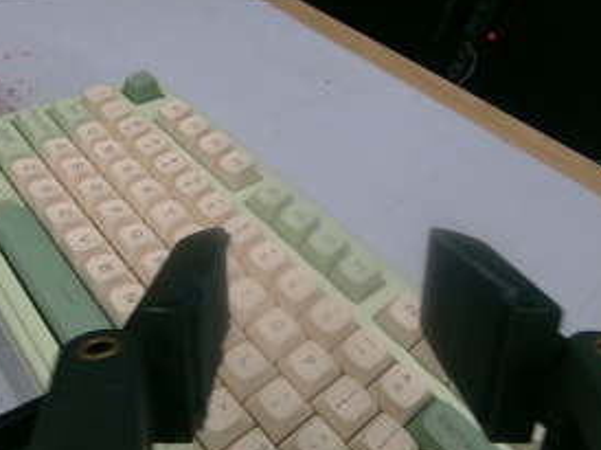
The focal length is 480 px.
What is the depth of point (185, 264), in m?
0.089
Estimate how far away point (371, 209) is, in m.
0.298
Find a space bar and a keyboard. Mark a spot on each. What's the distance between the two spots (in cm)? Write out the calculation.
Space bar: at (69, 308), depth: about 17.5 cm
Keyboard: at (77, 181), depth: about 22.5 cm
Difference in the image plane: about 5.8 cm
Depth difference = 22.5 - 17.5 = 5.0 cm
Straight-line distance = sqrt(difference in the image plane^2 + depth difference^2) = sqrt(5.8^2 + 5.0^2) = 7.7 cm
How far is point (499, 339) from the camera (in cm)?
7.4
